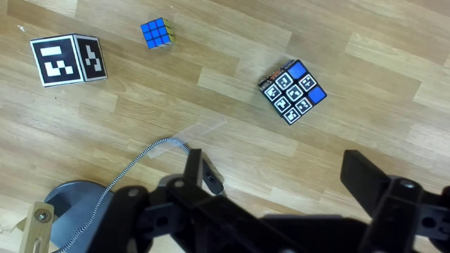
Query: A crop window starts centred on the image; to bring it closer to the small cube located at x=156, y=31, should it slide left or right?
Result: left
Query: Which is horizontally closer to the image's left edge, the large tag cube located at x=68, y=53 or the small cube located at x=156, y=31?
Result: the large tag cube
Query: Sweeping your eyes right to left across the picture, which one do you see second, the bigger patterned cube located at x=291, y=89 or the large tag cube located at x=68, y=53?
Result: the large tag cube
